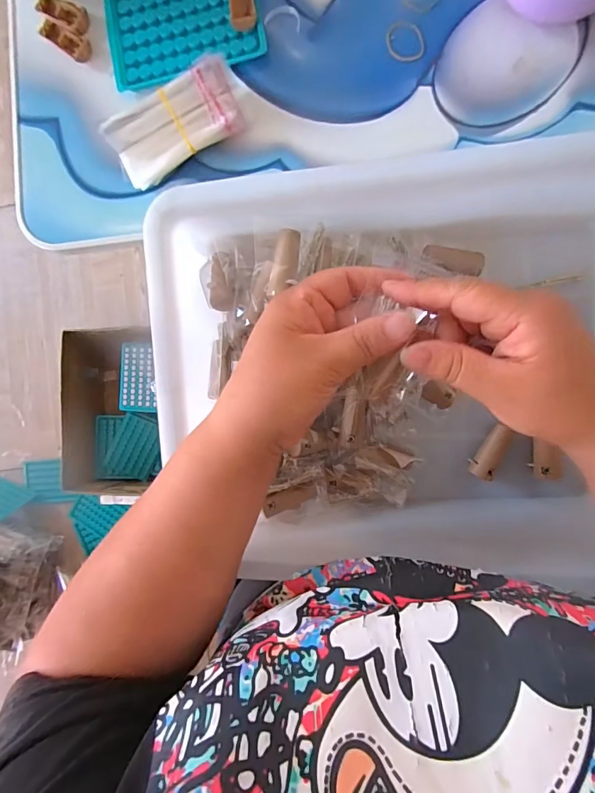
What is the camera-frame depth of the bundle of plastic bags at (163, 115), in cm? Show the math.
Edge pixels: (119, 159), (233, 86)
Real size parallel to the image plane: about 11.0 cm
Size in the image = sqrt((233 - 119)^2 + (159 - 86)^2) = 135 px
Focal length: about 420 px
Depth = focal length * real size / size in the image = 420 * 11.0 / 135 = 34.2 cm
